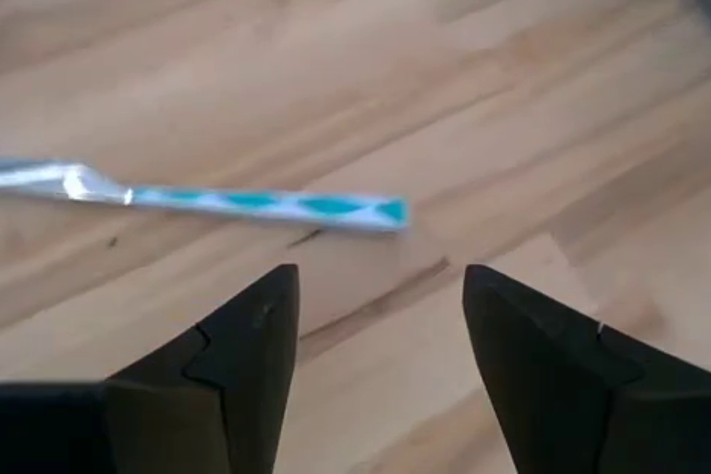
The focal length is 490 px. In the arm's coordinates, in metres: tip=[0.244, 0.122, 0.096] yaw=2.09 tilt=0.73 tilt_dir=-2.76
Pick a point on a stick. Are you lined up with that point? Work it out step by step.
Stick: pixel (140, 196)
Going straight down, the gripper lands at: (336, 341)
Error right in the image ≈ -0.086 m
Error up in the image ≈ 0.059 m
Image right, in the arm's axes = (cos(yaw), sin(yaw)) = (cos(2.09), sin(2.09)) = (-0.496, 0.868)
Image up, in the arm's axes = (-sin(yaw), cos(yaw)) = (-0.868, -0.496)
Move = error right × image right + error up × image up = -0.086 × (-0.496, 0.868) + 0.059 × (-0.868, -0.496) = (-0.009, -0.104) m
New position = tip + move = (0.244, 0.122) + (-0.009, -0.104) = (0.235, 0.018) m
Length of the move = √((-0.009)² + (-0.104)²) = 0.104 m
Lined up (within 0.02 m)? 0.104 ≥ 0.02, so no
